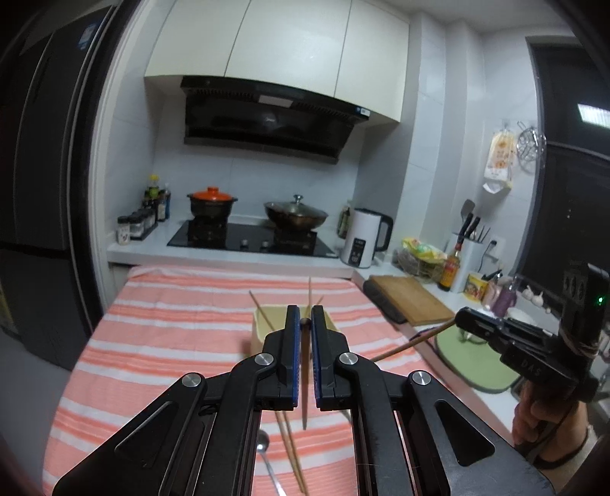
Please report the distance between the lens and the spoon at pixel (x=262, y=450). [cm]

27.7 cm

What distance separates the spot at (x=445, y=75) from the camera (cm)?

83.8 cm

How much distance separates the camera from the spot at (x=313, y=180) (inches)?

55.5 in

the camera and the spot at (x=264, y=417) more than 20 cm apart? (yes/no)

yes

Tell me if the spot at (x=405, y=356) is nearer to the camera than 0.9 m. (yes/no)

yes

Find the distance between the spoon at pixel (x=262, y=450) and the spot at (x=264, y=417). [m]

0.074 m

